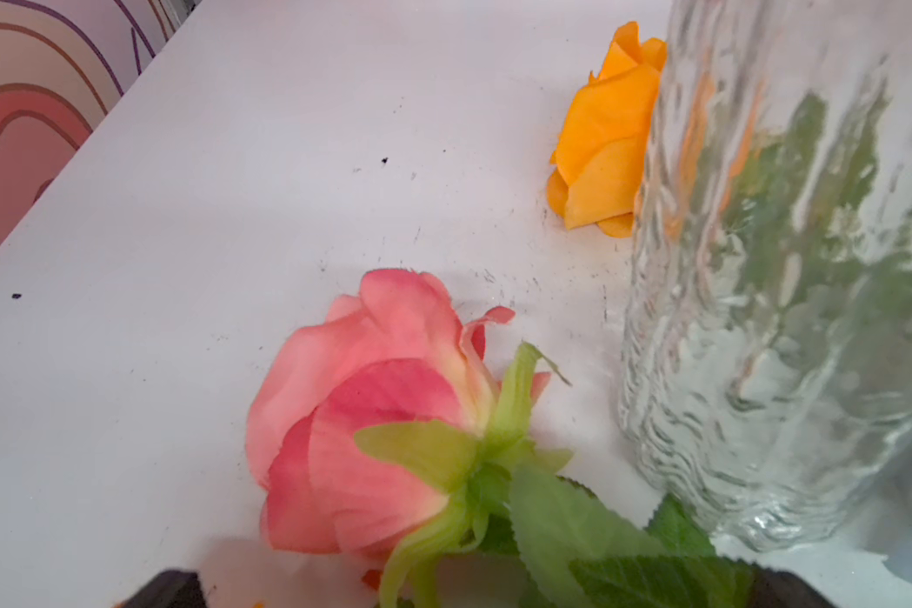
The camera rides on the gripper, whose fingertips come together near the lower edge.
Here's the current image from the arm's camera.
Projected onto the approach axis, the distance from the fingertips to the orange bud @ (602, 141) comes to 15 centimetres.
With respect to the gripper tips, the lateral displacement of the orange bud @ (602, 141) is 5 centimetres to the right.
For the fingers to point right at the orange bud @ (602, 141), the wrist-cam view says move up.
